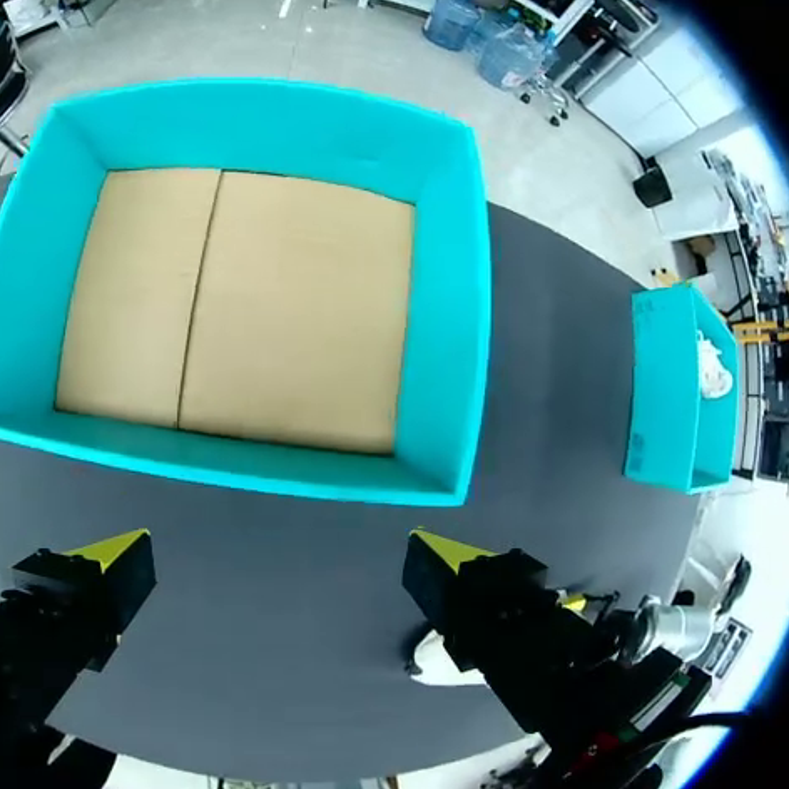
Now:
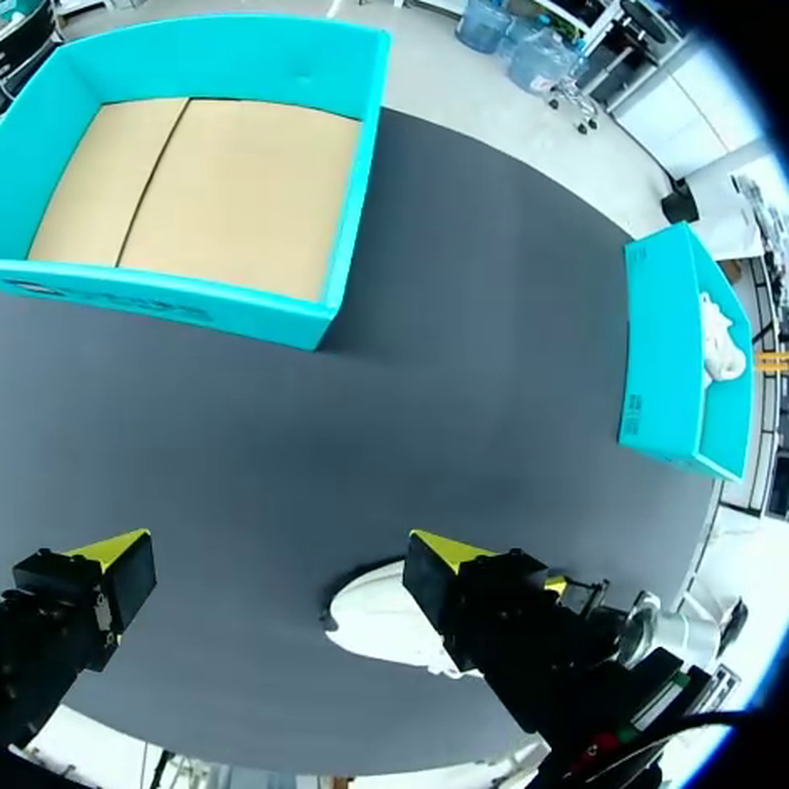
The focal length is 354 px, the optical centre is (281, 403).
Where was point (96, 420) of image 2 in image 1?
[185, 548]
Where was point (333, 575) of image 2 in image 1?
[411, 628]
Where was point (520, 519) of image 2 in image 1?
[547, 557]
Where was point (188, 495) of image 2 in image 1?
[288, 598]
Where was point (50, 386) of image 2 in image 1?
[124, 519]
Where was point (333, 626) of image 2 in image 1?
[417, 671]
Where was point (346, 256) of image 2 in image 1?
[475, 452]
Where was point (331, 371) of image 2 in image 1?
hidden
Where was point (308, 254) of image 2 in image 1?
[383, 374]
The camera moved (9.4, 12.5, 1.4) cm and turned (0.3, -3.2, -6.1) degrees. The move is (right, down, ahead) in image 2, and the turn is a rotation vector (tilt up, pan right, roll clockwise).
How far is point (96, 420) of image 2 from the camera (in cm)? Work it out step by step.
Same point in image 1: (185, 548)
Lens distortion: too large to triangulate
Depth ≈ 32.8 cm
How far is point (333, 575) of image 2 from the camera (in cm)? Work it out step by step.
Same point in image 1: (411, 628)
Lens distortion: too large to triangulate
Depth ≈ 32.5 cm
